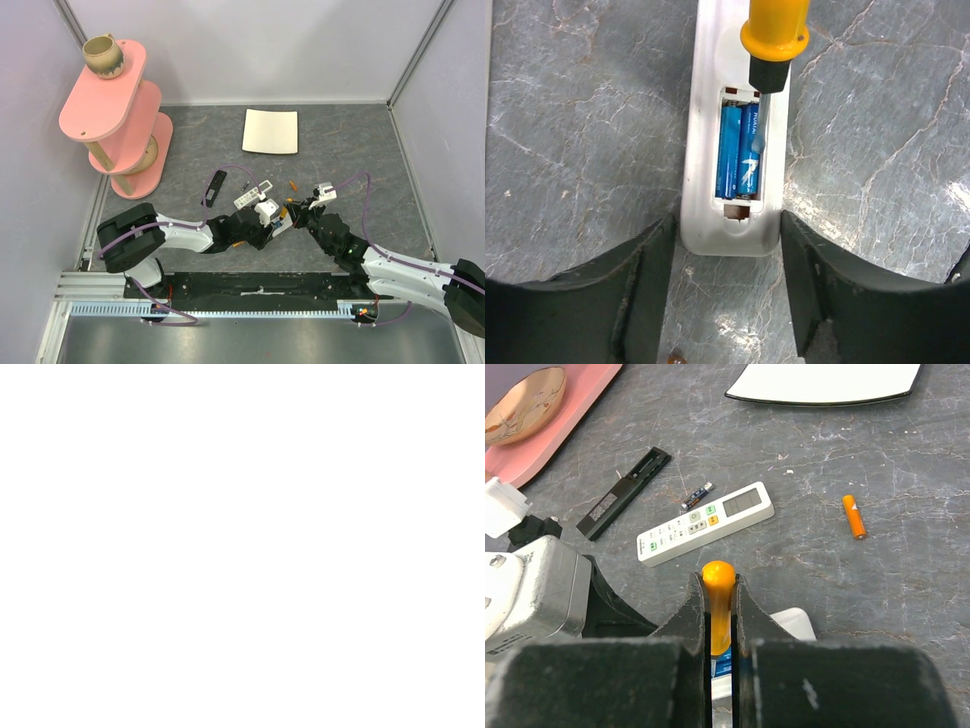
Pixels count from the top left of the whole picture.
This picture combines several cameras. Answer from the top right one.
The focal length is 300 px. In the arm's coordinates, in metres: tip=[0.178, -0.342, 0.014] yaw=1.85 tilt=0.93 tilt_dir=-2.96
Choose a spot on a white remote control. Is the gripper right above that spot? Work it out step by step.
White remote control: pixel (728, 236)
Where the gripper would land: (727, 221)
Offset right in the picture ≈ -0.001 m
Offset up in the picture ≈ -0.007 m
Picture right, in the arm's axes = (cos(yaw), sin(yaw)) = (cos(1.85), sin(1.85)) = (-0.276, 0.961)
Picture up, in the arm's axes = (-sin(yaw), cos(yaw)) = (-0.961, -0.276)
Move = offset right × picture right + offset up × picture up = -0.001 × (-0.276, 0.961) + (-0.007) × (-0.961, -0.276) = (0.007, 0.001) m
Goal = tip + move = (0.178, -0.342) + (0.007, 0.001) = (0.185, -0.341) m
Length of the move = √(0.007² + 0.001²) = 0.007 m
Lined up (within 0.02 m)? 0.007 < 0.02, so yes
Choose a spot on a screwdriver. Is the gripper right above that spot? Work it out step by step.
Screwdriver: pixel (775, 34)
Where the gripper would land: (727, 221)
Offset right in the picture ≈ 0.005 m
Offset up in the picture ≈ 0.054 m
Picture right, in the arm's axes = (cos(yaw), sin(yaw)) = (cos(1.85), sin(1.85)) = (-0.276, 0.961)
Picture up, in the arm's axes = (-sin(yaw), cos(yaw)) = (-0.961, -0.276)
Move = offset right × picture right + offset up × picture up = 0.005 × (-0.276, 0.961) + 0.054 × (-0.961, -0.276) = (-0.053, -0.010) m
Goal = tip + move = (0.178, -0.342) + (-0.053, -0.010) = (0.125, -0.352) m
Length of the move = √((-0.053)² + (-0.010)²) = 0.054 m
Lined up (within 0.02 m)? 0.054 ≥ 0.02, so no
